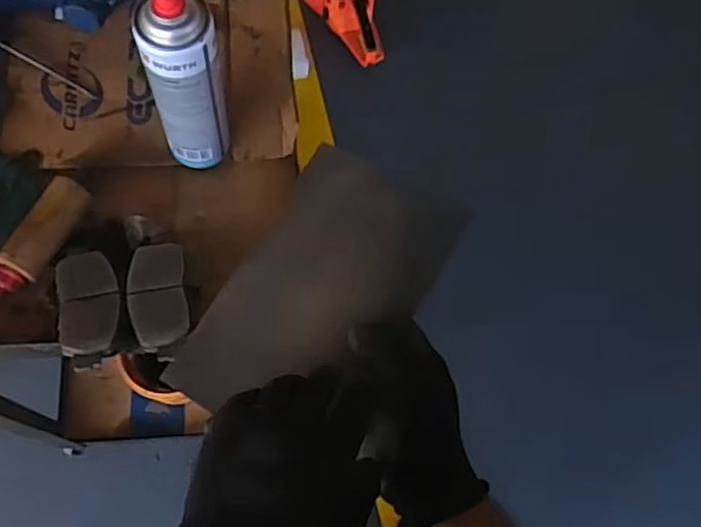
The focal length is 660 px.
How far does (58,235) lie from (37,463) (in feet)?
2.945

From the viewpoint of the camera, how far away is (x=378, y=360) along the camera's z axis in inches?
17.51

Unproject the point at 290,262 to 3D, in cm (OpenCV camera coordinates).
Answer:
(-4.7, -0.1, 51.1)

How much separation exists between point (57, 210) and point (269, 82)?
0.918 ft

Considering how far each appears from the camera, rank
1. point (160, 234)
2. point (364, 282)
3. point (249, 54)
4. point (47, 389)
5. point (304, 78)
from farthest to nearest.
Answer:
point (304, 78)
point (47, 389)
point (249, 54)
point (160, 234)
point (364, 282)

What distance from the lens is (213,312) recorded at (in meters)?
0.502

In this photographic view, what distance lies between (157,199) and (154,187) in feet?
0.049

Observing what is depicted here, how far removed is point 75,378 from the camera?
1375 millimetres

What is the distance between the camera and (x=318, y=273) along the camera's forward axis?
505mm

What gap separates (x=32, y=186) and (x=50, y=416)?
78.0 cm

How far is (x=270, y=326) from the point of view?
1.617 ft

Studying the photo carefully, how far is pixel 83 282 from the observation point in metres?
0.623

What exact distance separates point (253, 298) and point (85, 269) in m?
0.228

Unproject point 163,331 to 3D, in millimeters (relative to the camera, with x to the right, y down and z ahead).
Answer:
(-172, 63, 597)

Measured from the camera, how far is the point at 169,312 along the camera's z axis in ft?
1.996

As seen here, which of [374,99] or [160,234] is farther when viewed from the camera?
[374,99]

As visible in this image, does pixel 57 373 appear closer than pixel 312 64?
Yes

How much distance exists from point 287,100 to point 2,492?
1.082 m

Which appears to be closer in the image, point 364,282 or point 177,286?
point 364,282

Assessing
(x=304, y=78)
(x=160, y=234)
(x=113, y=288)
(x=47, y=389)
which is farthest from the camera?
(x=304, y=78)

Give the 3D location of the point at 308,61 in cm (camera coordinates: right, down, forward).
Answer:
(-11.5, -54.3, 179.1)

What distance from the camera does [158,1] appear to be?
52.2cm

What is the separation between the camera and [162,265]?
2.099 feet
